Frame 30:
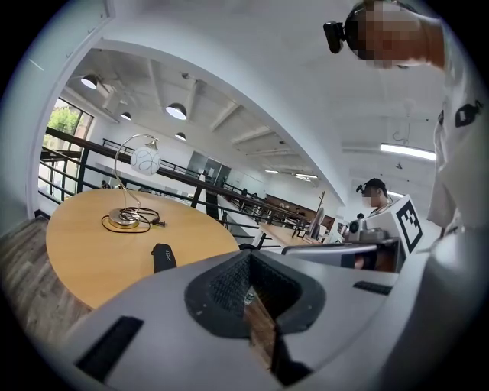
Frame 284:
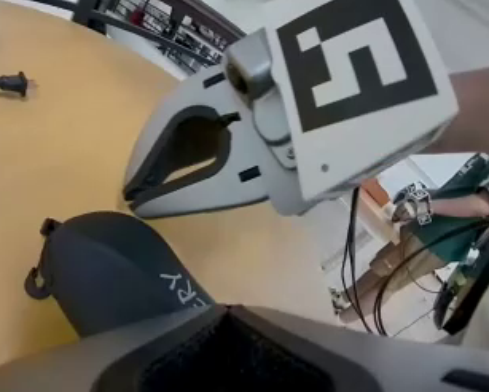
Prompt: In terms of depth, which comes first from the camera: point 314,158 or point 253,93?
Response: point 314,158

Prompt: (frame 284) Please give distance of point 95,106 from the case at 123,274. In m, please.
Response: 0.27

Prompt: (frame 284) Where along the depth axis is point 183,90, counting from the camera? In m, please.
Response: 0.15

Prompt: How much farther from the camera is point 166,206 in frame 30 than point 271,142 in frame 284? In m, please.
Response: 0.66

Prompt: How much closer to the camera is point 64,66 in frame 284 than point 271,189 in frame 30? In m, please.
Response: 6.43

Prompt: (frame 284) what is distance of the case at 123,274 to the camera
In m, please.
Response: 0.10

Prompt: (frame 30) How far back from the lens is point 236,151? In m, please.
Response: 6.43

